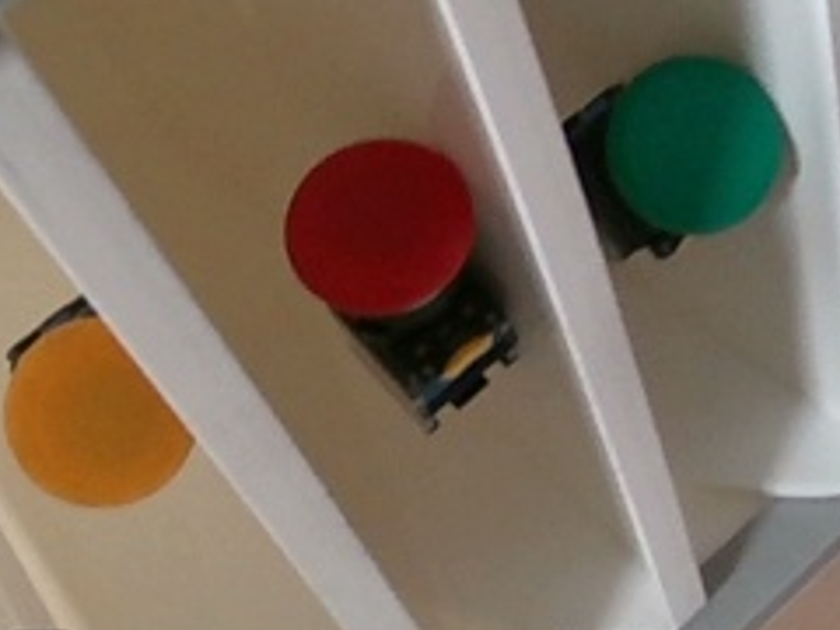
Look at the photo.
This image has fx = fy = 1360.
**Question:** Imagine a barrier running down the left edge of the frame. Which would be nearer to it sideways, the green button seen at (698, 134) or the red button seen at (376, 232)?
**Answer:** the red button

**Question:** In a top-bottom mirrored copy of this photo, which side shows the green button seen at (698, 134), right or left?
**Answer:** right

